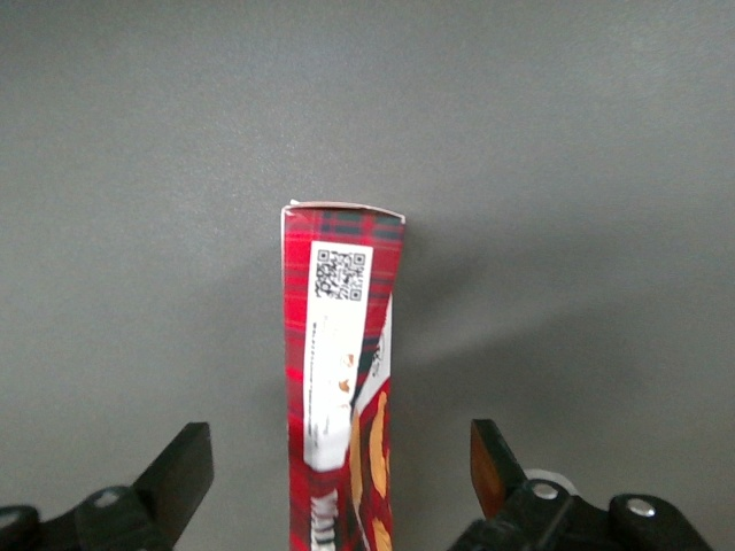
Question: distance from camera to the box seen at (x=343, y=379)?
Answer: 14.4 centimetres

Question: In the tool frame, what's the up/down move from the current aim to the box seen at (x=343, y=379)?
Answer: 2.4 centimetres up

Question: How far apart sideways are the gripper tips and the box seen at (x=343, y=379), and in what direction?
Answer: 0.3 centimetres right

